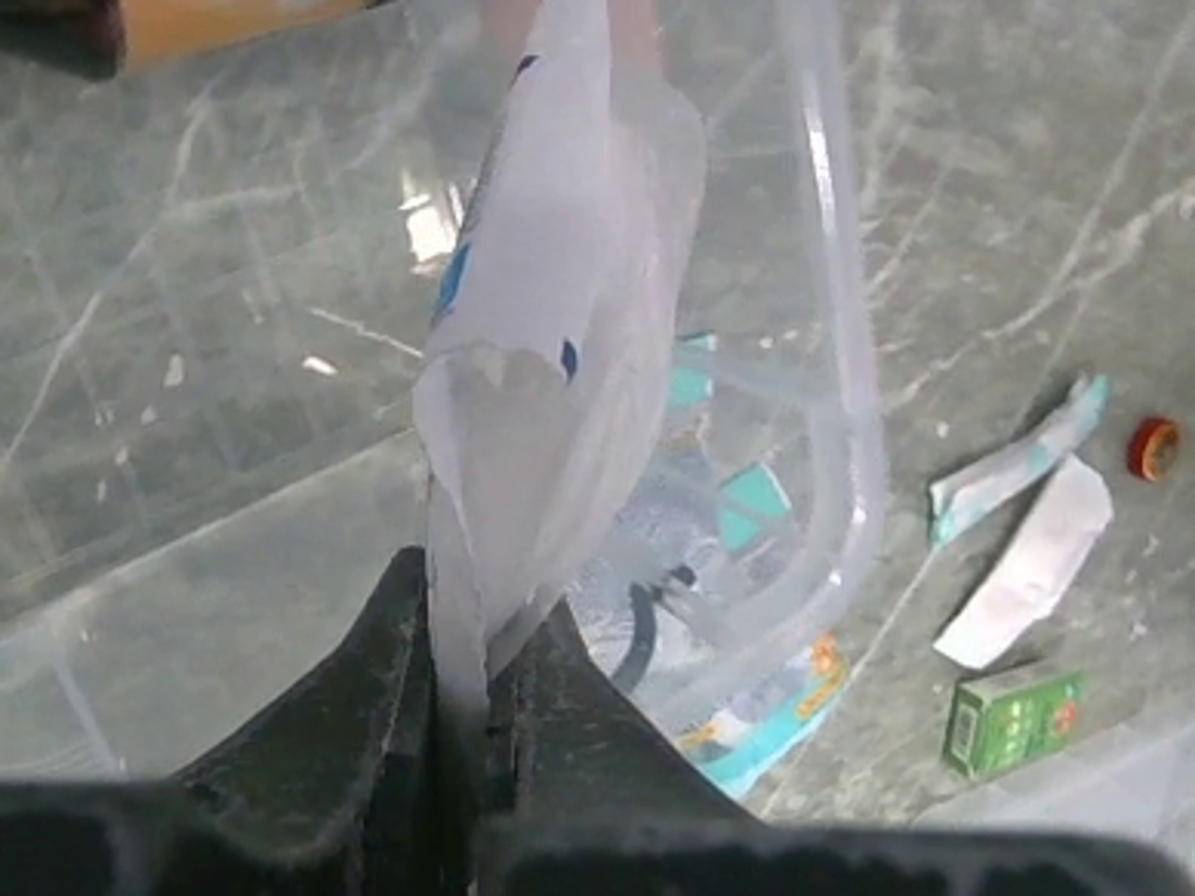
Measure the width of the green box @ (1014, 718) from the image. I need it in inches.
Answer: I'd put it at 1.4in.
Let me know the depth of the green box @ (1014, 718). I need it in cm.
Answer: Roughly 45.4cm from the viewpoint.
